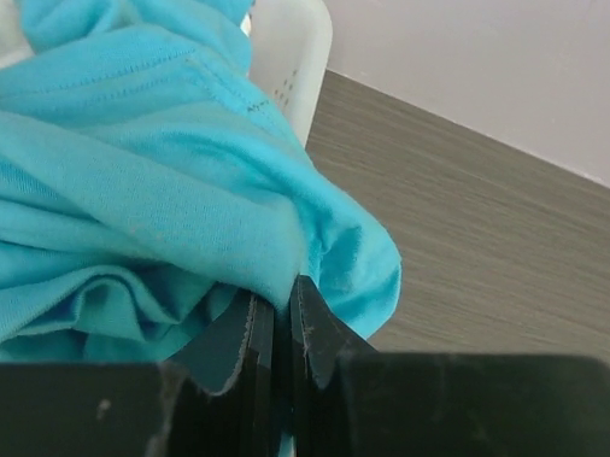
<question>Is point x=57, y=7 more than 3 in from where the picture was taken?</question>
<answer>Yes.</answer>
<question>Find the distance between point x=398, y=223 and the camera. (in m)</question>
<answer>0.377 m.</answer>
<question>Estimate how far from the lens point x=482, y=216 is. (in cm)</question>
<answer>Point x=482, y=216 sits about 40.0 cm away.</answer>
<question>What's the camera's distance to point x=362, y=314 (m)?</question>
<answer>Roughly 0.161 m from the viewpoint.</answer>
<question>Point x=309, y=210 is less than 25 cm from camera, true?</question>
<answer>Yes.</answer>
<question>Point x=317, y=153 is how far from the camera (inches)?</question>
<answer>14.7 in, roughly.</answer>
